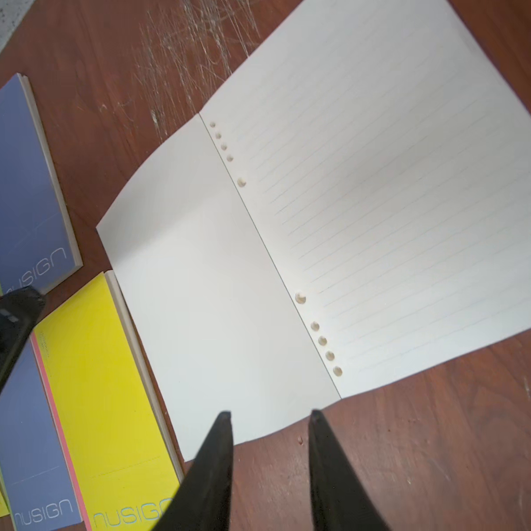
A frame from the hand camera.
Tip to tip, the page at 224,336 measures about 22.1 cm.
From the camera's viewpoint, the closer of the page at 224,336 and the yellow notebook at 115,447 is the page.
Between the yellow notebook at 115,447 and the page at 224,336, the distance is 16.2 cm.
